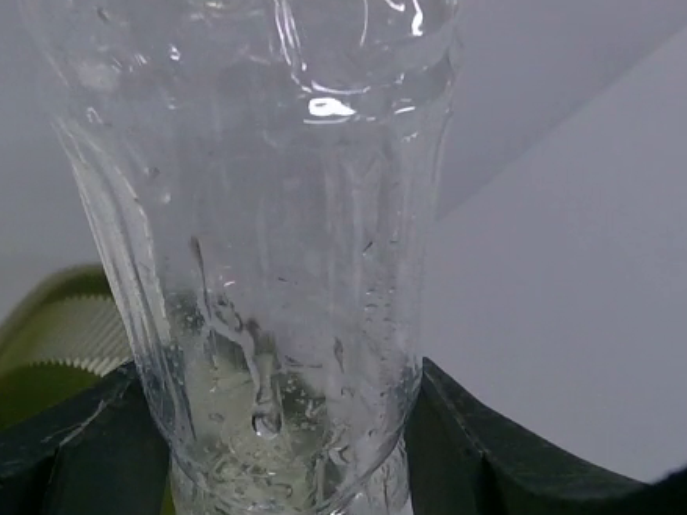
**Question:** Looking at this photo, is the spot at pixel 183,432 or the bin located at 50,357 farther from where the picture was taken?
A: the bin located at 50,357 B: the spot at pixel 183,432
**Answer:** A: the bin located at 50,357

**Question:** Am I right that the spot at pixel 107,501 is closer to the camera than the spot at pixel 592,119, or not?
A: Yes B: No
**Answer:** A: Yes

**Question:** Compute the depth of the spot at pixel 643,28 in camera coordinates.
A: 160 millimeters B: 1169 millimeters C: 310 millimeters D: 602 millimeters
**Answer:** D: 602 millimeters

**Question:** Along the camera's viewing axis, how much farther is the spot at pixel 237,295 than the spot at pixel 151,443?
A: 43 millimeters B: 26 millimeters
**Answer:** B: 26 millimeters

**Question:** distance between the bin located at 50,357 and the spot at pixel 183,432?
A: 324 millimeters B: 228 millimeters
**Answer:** A: 324 millimeters

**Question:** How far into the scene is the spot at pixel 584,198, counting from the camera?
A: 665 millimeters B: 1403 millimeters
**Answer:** A: 665 millimeters

